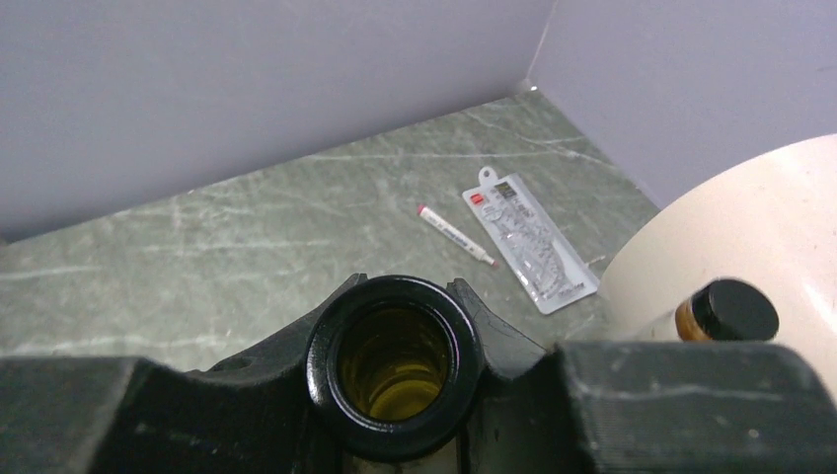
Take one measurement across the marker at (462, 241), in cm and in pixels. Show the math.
Real span ≈ 10.7 cm
Edge pixels: (419, 208), (494, 265)
Apparent span = √((494 − 419)² + (265 − 208)²) = 94 px
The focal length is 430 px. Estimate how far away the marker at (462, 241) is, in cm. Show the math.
Distance from the camera = focal length × real span ÷ apparent span = 430 × 10.7 ÷ 94 = 48.9 cm
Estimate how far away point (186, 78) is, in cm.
41.2
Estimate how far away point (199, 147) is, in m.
0.472
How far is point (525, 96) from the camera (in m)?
0.644
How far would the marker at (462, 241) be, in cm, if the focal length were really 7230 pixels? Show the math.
Distance from the camera = focal length × real span ÷ apparent span = 7230 × 10.7 ÷ 94 = 823.0 cm
